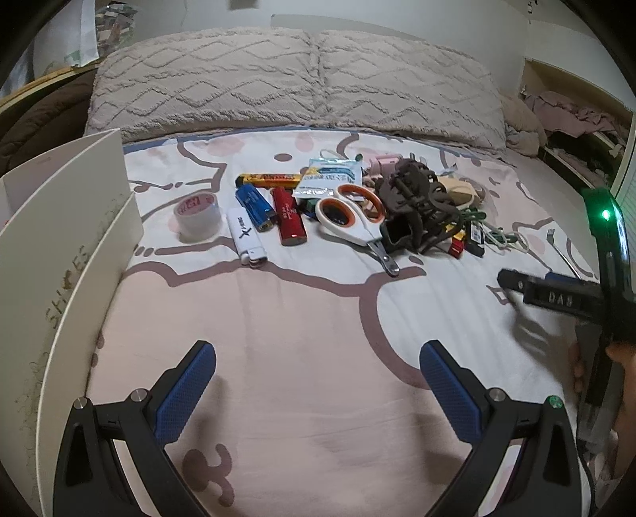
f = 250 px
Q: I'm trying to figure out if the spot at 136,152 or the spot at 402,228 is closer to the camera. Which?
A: The spot at 402,228.
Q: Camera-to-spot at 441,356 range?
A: Estimated at 3.5 in.
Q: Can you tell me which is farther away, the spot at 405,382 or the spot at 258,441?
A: The spot at 405,382 is further.
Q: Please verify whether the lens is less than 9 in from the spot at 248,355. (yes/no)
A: yes
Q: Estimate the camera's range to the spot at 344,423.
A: Roughly 4.3 in from the viewpoint.
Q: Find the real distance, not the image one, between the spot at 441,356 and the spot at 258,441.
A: My estimate is 3.8 in.
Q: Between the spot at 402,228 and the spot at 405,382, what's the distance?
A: roughly 5.0 in
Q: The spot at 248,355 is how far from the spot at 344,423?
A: Best guess: 2.6 in.
